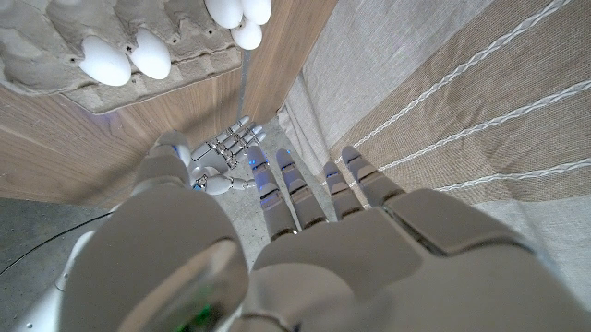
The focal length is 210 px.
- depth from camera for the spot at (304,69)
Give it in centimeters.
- 71.1 centimeters.
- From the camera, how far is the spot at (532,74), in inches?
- 12.3 inches.
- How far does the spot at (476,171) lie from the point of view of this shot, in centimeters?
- 45.4 centimeters.
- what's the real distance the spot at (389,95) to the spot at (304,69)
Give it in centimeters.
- 31.3 centimeters.
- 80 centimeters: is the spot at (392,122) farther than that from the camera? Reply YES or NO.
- NO.
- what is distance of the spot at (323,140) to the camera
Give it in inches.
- 33.0 inches.
